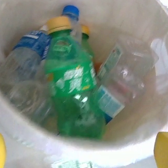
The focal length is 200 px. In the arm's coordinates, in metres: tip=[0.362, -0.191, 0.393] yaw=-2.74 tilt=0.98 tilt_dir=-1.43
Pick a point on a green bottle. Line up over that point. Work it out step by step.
Green bottle: pixel (73, 93)
Where the gripper would land: (13, 166)
Error right in the image ≈ 0.037 m
Error up in the image ≈ 0.069 m
Image right, in the arm's axes = (cos(yaw), sin(yaw)) = (cos(-2.74), sin(-2.74)) = (-0.920, -0.391)
Image up, in the arm's axes = (-sin(yaw), cos(yaw)) = (0.391, -0.920)
Move = error right × image right + error up × image up = 0.037 × (-0.920, -0.391) + 0.069 × (0.391, -0.920) = (-0.007, -0.078) m
Goal = tip + move = (0.362, -0.191) + (-0.007, -0.078) = (0.355, -0.269) m
Distance to move = √((-0.007)² + (-0.078)²) = 0.078 m
Lined up to begin with (within 0.02 m)? 0.078 ≥ 0.02, so no
